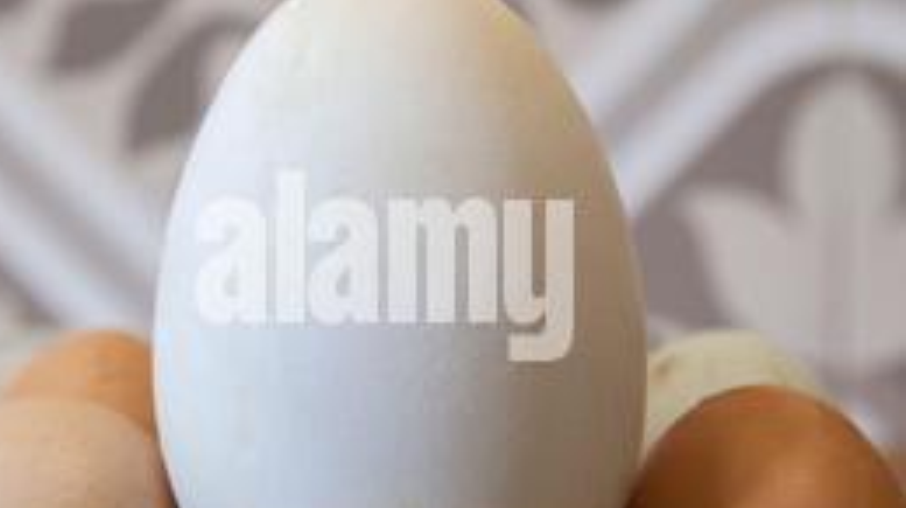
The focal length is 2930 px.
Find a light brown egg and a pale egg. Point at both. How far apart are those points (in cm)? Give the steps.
Light brown egg: pixel (96, 373), depth ≈ 42.7 cm
Pale egg: pixel (379, 355), depth ≈ 35.5 cm
Offset in the image plane ≈ 4.2 cm
Depth offset = 42.7 - 35.5 = 7.2 cm
Distance = √(offset in the image plane² + depth offset²) = √(4.2² + 7.2²) = 8.3 cm
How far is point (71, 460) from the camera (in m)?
0.375
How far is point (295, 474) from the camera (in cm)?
35.7
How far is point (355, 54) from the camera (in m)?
0.367
